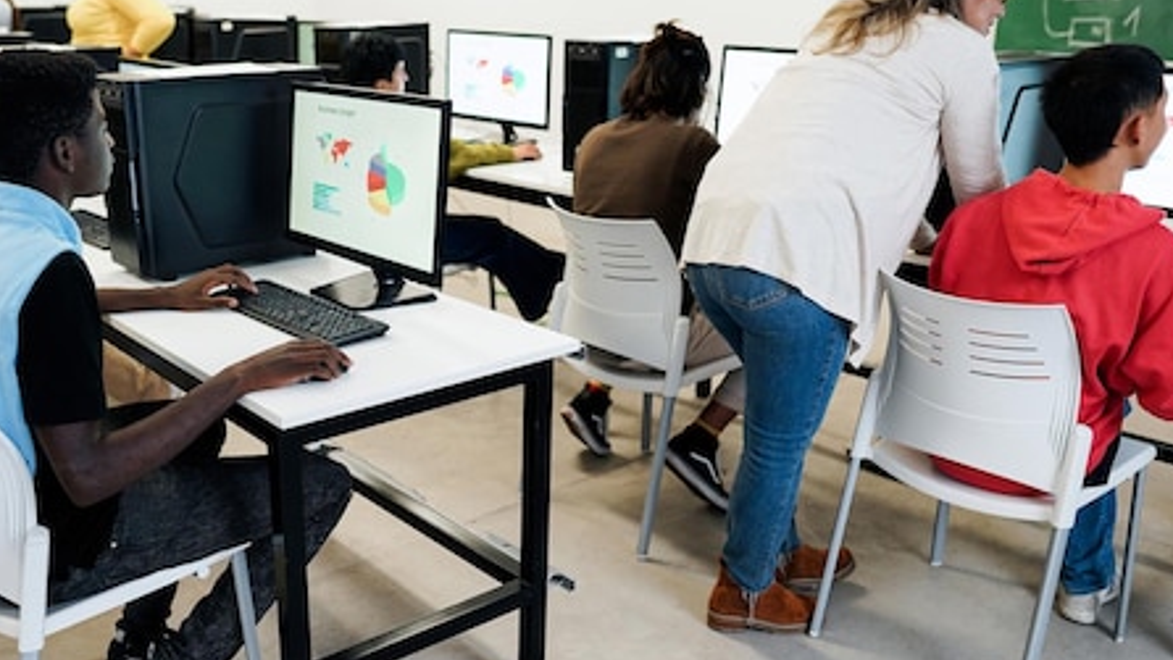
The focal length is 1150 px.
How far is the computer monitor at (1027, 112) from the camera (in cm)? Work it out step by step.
Endpoints: (1021, 59), (1027, 175)
Real size ≈ 26.2 cm
Size in pixels = √((1027 - 1021)² + (175 - 59)²) = 116 px
Depth = focal length · real size / size in pixels = 1150 · 26.2 / 116 = 259.7 cm
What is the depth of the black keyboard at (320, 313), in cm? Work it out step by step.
Endpoints: (239, 293), (381, 337)
Real size ≈ 25.7 cm
Size in pixels = √((381 - 239)² + (337 - 293)²) = 149 px
Depth = focal length · real size / size in pixels = 1150 · 25.7 / 149 = 198.4 cm
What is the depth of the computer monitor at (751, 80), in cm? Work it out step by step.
Endpoints: (794, 49), (719, 142)
Real size ≈ 37.1 cm
Size in pixels = √((794 - 719)² + (142 - 49)²) = 119 px
Depth = focal length · real size / size in pixels = 1150 · 37.1 / 119 = 358.5 cm
